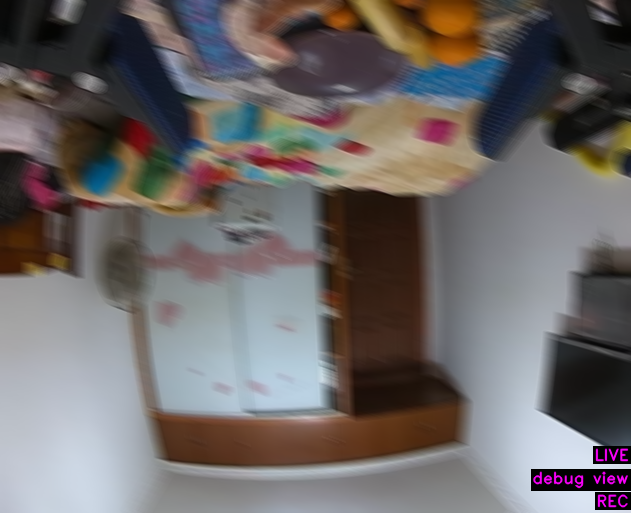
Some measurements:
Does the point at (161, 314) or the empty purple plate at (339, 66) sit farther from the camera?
the point at (161, 314)
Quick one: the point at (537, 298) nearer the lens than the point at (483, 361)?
yep
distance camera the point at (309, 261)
~2.4 metres
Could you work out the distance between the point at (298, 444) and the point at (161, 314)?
~1.4 metres
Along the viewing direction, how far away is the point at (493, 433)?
~1.9 metres
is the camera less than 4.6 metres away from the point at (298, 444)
yep
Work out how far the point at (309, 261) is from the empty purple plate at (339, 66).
~2.0 metres
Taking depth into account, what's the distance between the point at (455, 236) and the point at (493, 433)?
~1.6 metres
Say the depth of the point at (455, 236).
~2.6 metres
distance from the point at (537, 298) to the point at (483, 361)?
~0.8 metres
